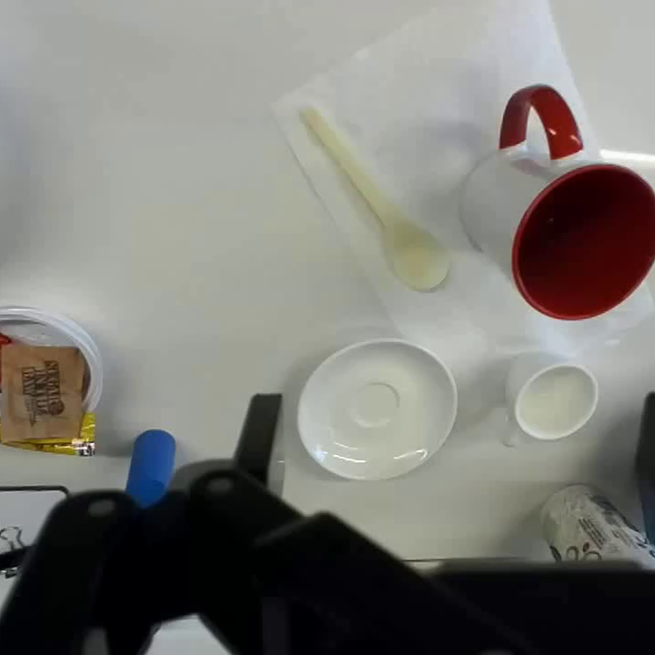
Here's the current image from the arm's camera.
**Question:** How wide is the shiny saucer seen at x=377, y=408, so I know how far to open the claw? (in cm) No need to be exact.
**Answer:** It's about 12 cm across.

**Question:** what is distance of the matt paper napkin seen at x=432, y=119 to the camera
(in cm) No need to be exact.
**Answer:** I'd say 43 cm.

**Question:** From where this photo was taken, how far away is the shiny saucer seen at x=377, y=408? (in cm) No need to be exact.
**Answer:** Close to 51 cm.

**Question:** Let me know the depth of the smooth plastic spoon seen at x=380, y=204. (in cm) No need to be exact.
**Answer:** 44 cm, roughly.

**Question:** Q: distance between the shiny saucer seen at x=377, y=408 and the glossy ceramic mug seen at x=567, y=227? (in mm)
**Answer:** Straight line: 189 mm.

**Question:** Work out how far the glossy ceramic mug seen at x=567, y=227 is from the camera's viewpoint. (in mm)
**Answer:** It's 430 mm away.

